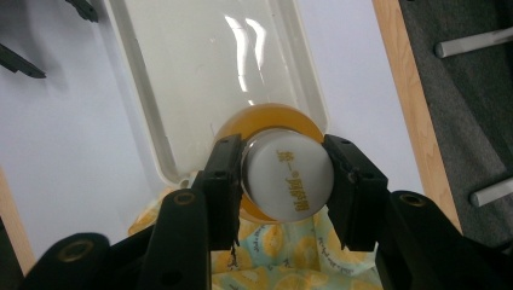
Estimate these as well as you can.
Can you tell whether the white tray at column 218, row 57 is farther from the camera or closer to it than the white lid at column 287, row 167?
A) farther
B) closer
A) farther

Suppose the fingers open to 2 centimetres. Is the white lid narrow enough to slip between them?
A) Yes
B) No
B) No

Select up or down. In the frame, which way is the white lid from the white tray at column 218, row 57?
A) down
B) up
A) down

